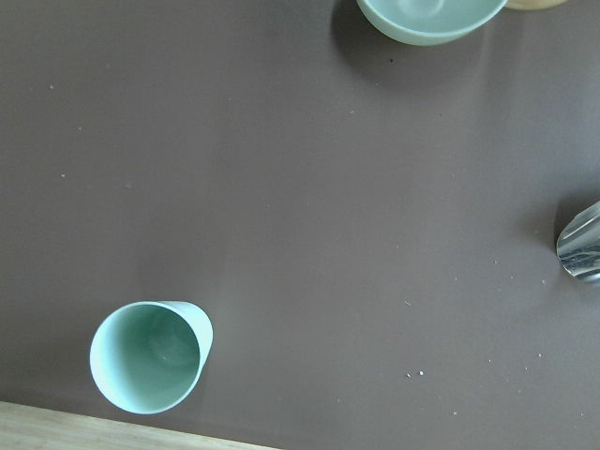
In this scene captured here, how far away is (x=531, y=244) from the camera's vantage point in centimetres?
37.7

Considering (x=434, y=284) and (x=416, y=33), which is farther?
(x=434, y=284)

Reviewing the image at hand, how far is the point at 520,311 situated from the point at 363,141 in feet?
0.660

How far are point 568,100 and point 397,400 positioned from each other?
0.303 meters

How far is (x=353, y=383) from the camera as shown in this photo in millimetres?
373

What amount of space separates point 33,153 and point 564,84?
477 millimetres

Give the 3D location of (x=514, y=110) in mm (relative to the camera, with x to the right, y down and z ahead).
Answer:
(188, -100, 383)

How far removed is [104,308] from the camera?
37.9 centimetres

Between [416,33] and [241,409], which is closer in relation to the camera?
[416,33]

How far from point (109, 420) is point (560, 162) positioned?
0.449 m

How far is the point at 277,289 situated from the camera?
1.239 ft

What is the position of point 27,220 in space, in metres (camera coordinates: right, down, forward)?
(-0.243, -0.003, 0.384)

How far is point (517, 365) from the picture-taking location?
372 mm

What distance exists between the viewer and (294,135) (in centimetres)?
38.4

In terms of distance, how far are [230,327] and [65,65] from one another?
27.9cm

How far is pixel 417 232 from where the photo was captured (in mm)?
379

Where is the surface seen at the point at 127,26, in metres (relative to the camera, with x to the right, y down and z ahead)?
(-0.158, -0.179, 0.392)

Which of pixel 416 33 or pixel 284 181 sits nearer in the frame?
pixel 416 33

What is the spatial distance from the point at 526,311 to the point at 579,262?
5.9 centimetres

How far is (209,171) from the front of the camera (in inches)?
15.11

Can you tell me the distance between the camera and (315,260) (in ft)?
1.242
